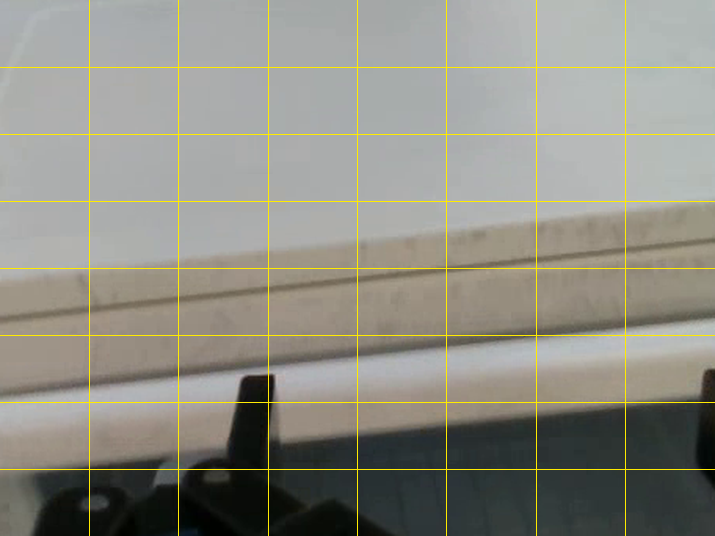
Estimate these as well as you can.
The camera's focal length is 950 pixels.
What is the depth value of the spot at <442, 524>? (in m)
0.559

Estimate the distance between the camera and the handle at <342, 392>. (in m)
0.290

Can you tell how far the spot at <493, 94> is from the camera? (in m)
0.408

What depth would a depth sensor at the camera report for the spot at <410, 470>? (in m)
0.593

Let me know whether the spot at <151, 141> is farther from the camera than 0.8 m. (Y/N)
N

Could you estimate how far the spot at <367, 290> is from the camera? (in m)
0.333

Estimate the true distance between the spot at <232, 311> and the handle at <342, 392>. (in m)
0.061

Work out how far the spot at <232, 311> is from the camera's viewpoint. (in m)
0.331

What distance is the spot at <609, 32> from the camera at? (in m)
0.455

